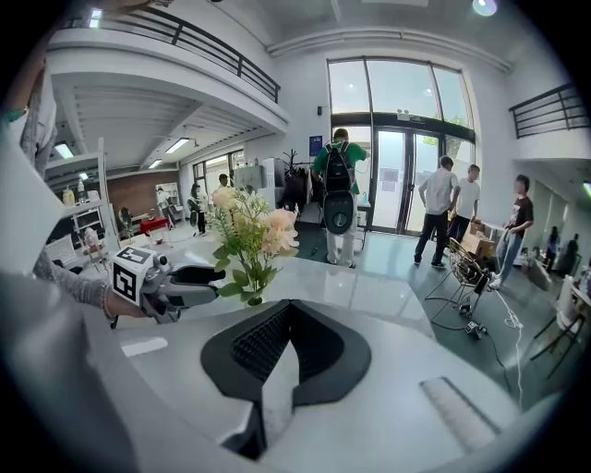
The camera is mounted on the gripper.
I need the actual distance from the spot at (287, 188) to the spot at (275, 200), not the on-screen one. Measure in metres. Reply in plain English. Roughly 0.56 m in a straight line.
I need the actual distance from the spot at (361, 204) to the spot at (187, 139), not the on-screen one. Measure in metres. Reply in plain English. Roughly 3.72 m in a straight line.
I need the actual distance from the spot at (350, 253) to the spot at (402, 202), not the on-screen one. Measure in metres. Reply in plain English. Roughly 2.12 m in a straight line.
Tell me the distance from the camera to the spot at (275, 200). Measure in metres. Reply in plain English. Depth: 3.02 m.
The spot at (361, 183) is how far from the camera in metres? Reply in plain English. It's roughly 2.86 m from the lens.
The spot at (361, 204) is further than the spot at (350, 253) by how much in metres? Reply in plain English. It's 0.43 m farther away.
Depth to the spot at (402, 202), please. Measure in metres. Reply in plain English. Approximately 2.59 m.
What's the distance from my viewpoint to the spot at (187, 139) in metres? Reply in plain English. Depth: 2.25 m.
